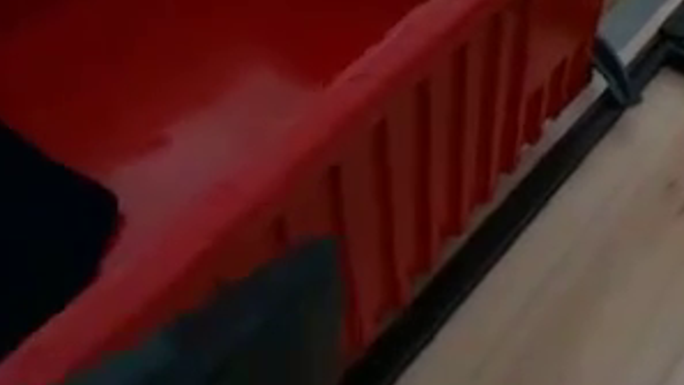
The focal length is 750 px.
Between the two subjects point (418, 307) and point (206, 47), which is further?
point (206, 47)

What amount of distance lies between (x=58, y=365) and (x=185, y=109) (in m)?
0.360

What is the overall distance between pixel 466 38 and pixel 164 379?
0.818 ft

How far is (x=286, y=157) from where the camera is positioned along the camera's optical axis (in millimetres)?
242

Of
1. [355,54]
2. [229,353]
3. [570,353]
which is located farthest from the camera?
[355,54]

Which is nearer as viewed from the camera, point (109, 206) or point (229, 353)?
point (229, 353)

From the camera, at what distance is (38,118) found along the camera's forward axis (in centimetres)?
54.3

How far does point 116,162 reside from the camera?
513 millimetres

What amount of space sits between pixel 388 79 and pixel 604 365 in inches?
10.58

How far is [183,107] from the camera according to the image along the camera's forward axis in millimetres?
544

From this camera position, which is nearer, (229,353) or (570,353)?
(229,353)

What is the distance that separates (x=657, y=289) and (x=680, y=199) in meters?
0.084

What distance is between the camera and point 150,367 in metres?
0.071

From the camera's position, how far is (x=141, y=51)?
0.586 metres

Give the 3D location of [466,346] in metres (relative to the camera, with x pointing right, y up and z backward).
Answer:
(0.077, -0.095, -0.459)

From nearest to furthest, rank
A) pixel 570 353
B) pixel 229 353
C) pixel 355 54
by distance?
pixel 229 353, pixel 570 353, pixel 355 54

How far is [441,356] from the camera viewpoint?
1.499 ft

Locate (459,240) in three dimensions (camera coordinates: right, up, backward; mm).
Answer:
(80, -33, -502)

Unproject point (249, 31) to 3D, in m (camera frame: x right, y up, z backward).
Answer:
(-0.070, 0.126, -0.595)

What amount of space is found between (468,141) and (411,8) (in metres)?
0.247

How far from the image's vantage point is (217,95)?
0.550 m

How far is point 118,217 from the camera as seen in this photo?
47.7cm
